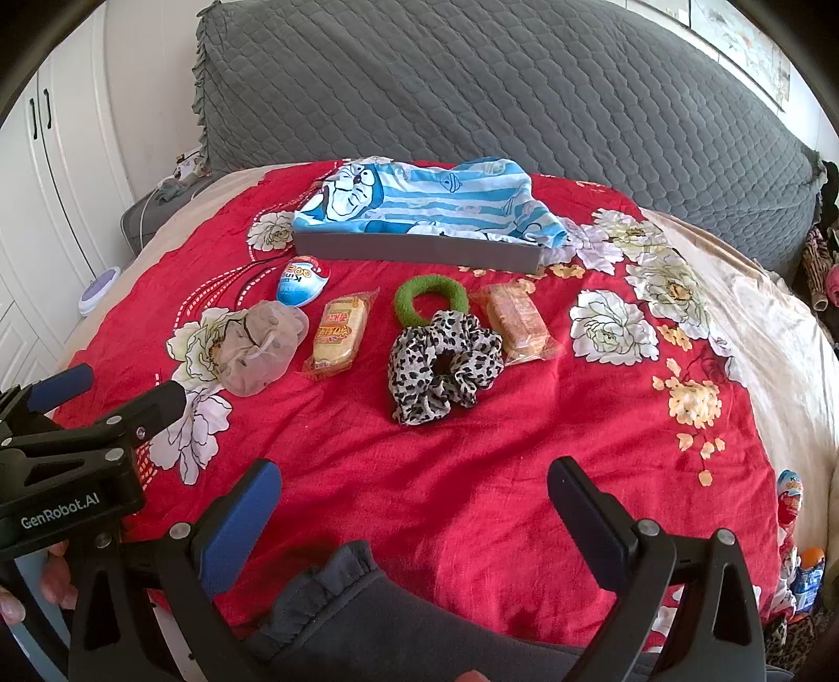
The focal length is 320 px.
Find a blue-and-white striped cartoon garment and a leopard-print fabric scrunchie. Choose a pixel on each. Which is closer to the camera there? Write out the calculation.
Blue-and-white striped cartoon garment: pixel (485, 200), depth ≈ 41.5 cm
Leopard-print fabric scrunchie: pixel (423, 394), depth ≈ 21.3 cm
Comparison: 21.3 < 41.5
Closer to the camera: leopard-print fabric scrunchie
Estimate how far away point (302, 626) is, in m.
0.109
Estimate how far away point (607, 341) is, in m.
0.245
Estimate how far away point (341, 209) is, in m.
0.393
